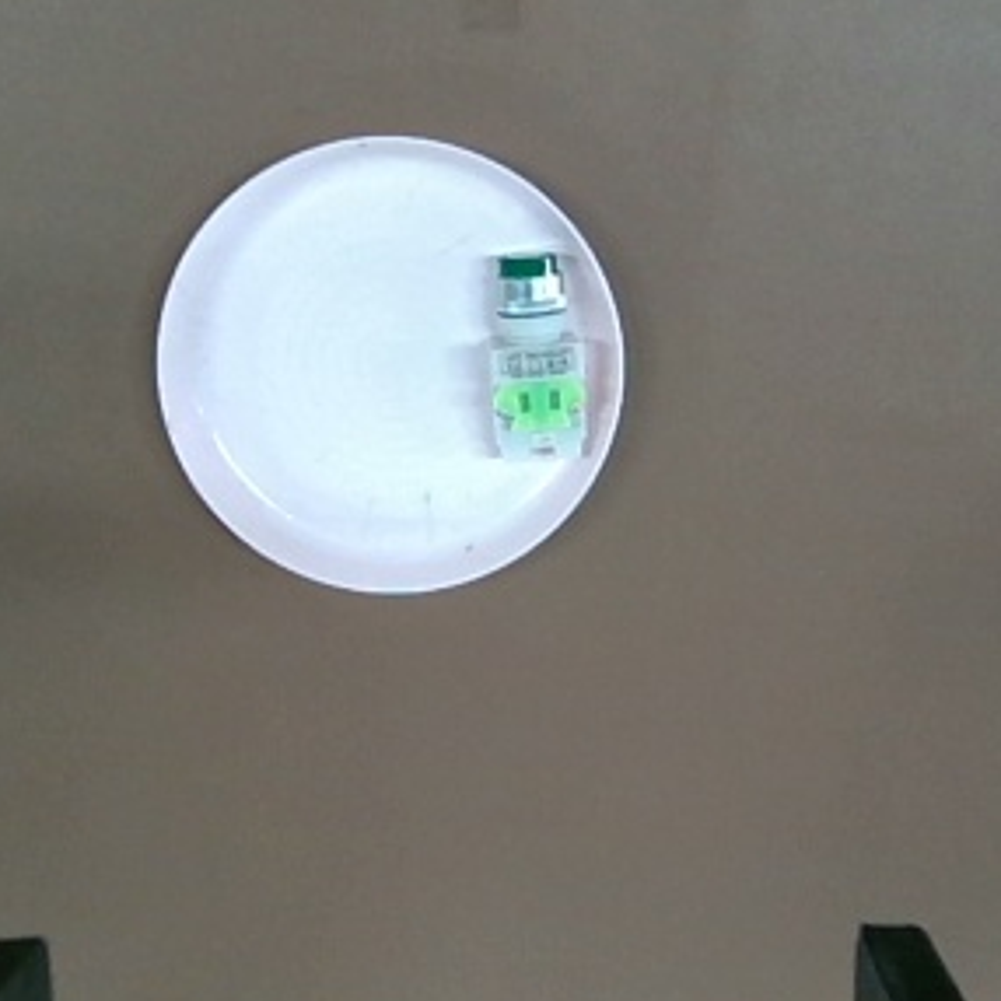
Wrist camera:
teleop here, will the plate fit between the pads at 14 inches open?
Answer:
Yep
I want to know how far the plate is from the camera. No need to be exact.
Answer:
22 inches
